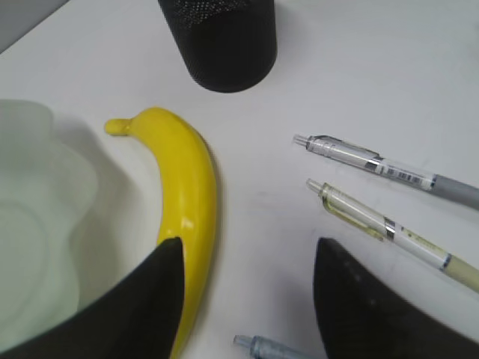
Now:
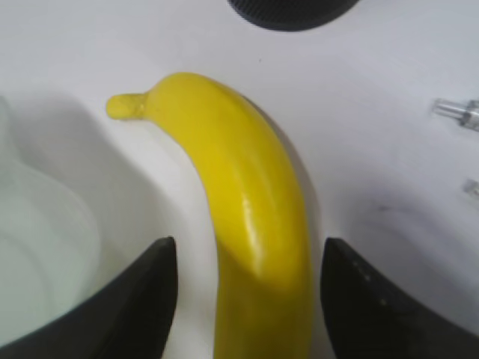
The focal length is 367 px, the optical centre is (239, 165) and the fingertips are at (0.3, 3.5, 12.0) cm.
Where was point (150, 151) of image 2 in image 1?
[129, 155]
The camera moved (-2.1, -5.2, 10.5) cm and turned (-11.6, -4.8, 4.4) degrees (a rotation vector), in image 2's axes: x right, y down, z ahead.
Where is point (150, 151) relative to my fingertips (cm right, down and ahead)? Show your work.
Same point in image 1: (129, 155)
Lens distortion: small
Corrected for the turn = (129, 155) rotated by (11.6, 4.8, -4.4) degrees = (156, 88)
Shift in y = 88 − 151 = -63 px
Pixels from centre = 88 − 165 = -77 px
Depth = (focal length × move down − pixels from centre × move ahead) ÷ shift = (367 × (-5.2) − (-77) × 10.5) ÷ (-63) = (-1908.4 − (-808.5)) ÷ (-63) = -1099.9 ÷ (-63) = 17.5 cm
Right of the camera = (x − centre x) × depth ÷ focal length = (150 − 239) × 17.5 ÷ 367 = -4.2 cm
Down from the camera = (y − centre y) × depth ÷ focal length = (151 − 165) × 17.5 ÷ 367 = -0.7 cm
Offset = (right, down, depth) − fingertips = (-4.2, -0.7, 17.5) − (0.3, 3.5, 12.0) = (-4.5, -4.2, 5.5) cm
Is that point where the fingertips would close? no
